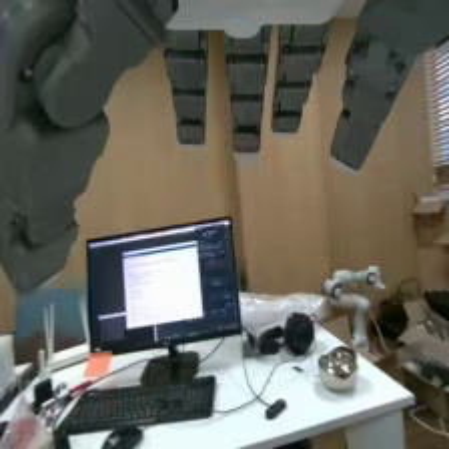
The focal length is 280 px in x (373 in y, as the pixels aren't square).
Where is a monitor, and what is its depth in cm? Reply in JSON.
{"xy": [167, 287], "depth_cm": 100.3}
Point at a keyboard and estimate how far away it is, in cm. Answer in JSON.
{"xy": [97, 409], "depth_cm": 82.9}
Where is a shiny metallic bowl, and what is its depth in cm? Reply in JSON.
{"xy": [339, 367], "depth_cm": 78.2}
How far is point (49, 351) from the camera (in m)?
1.165
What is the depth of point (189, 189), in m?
2.747
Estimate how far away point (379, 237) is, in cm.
295.0
